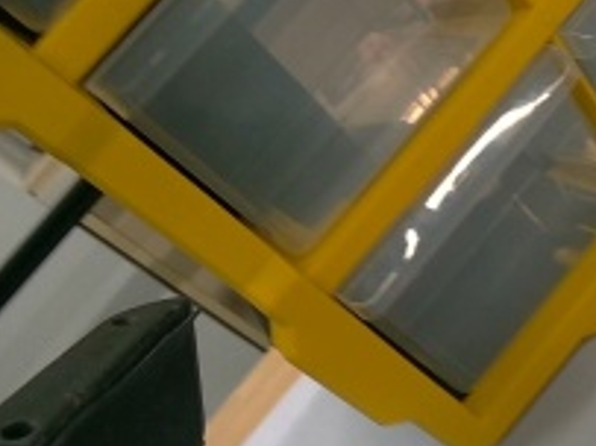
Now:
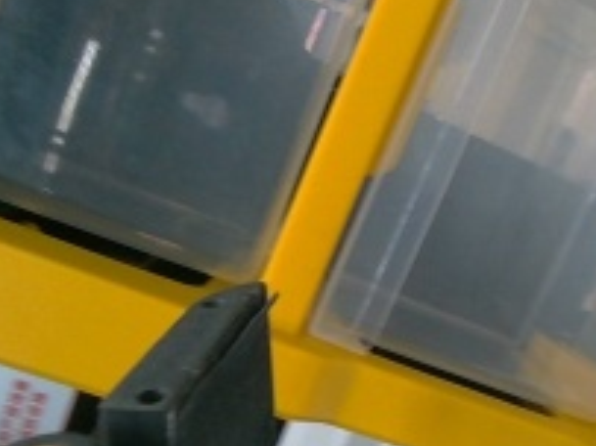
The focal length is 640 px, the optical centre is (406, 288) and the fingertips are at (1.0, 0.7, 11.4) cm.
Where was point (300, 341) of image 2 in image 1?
[77, 88]
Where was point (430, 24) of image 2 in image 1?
out of view
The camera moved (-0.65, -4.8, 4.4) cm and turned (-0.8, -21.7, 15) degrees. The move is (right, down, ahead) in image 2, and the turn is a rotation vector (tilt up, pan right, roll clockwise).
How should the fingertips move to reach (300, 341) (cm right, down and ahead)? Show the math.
Match in image 1: (77, 88)
Lens distortion: small
With the camera's turn undone = (77, 88) rotated by (0.8, 21.7, -15) degrees = (306, 154)
Parallax in y = 154 - 341 = -187 px
Pixels from centre = 154 - 288 = -134 px
Depth = (focal length · move down - pixels from centre · move ahead) / parallax = (640 · (-4.8) - (-134) · 4.4) / (-187) = (-3072 - (-589.6)) / (-187) = -2482.4 / (-187) = 13.3 cm
Right of the camera = (x - centre x) · depth / focal length = (300 - 406) · 13.3 / 640 = -2.2 cm
Down from the camera = (y - centre y) · depth / focal length = (341 - 288) · 13.3 / 640 = 1.1 cm
Offset = (right, down, depth) - fingertips = (-2.2, 1.1, 13.3) - (1.0, 0.7, 11.4) = (-3.2, 0.4, 1.9) cm
Would closing now pinch that exact spot? no
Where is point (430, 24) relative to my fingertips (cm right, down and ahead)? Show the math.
Match in image 1: out of view, so can't triangulate
Estimated depth ≈ 12.9 cm
Right of the camera = (x - centre x) · depth / focal length = (430 - 406) · 12.9 / 640 = 0.5 cm
Down from the camera = (y - centre y) · depth / focal length = (24 - 288) · 12.9 / 640 = -5.3 cm
Offset = (right, down, depth) - fingertips = (0.5, -5.3, 12.9) - (1.0, 0.7, 11.4) = (-0.5, -6.0, 1.5) cm
Would closing now pinch that exact spot? no
